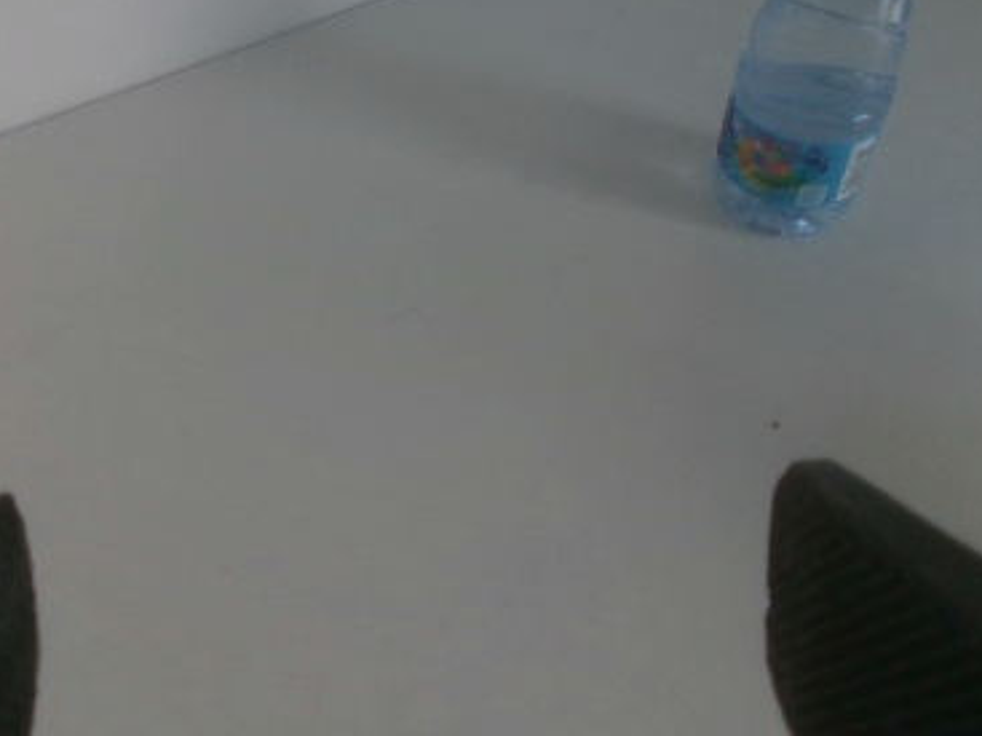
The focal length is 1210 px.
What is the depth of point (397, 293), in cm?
53.9
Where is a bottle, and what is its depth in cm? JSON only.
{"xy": [822, 52], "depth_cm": 48.8}
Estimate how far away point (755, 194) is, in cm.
54.5
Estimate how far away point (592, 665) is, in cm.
41.1
